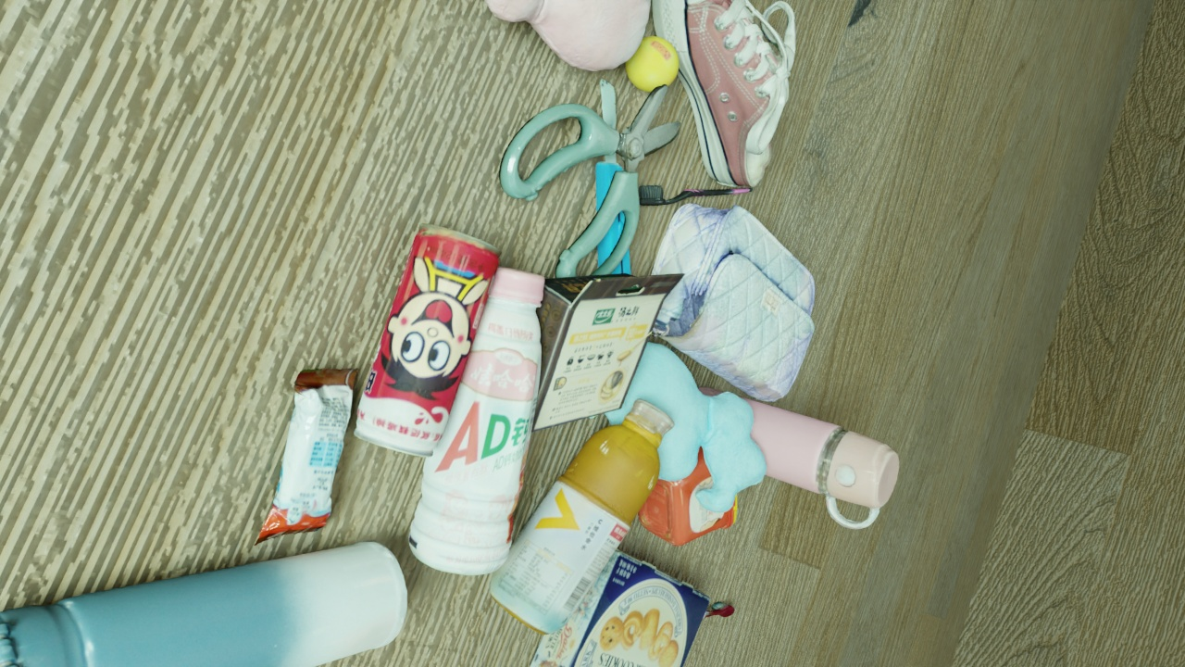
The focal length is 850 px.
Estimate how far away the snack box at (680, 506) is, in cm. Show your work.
Edges: (640, 523), (709, 471)
Physical size ≈ 8.0 cm
Apparent size = sqrt((709 - 640)^2 + (523 - 471)^2) = 86 px
Distance = focal length * physical size / apparent size = 850 * 8.0 / 86 = 79.1 cm
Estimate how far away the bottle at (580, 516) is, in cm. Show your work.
Edges: (658, 408), (517, 619)
Physical size ≈ 19.6 cm
Apparent size = sqrt((658 - 517)^2 + (619 - 408)^2) = 254 px
Distance = focal length * physical size / apparent size = 850 * 19.6 / 254 = 65.6 cm
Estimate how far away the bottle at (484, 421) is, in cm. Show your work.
Edges: (515, 269), (455, 574)
Physical size ≈ 20.5 cm
Apparent size = sqrt((515 - 455)^2 + (574 - 269)^2) = 311 px
Distance = focal length * physical size / apparent size = 850 * 20.5 / 311 = 56.0 cm
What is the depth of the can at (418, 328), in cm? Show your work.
Edges: (462, 233), (387, 449)
Physical size ≈ 13.8 cm
Apparent size = sqrt((462 - 387)^2 + (449 - 233)^2) = 229 px
Distance = focal length * physical size / apparent size = 850 * 13.8 / 229 = 51.2 cm
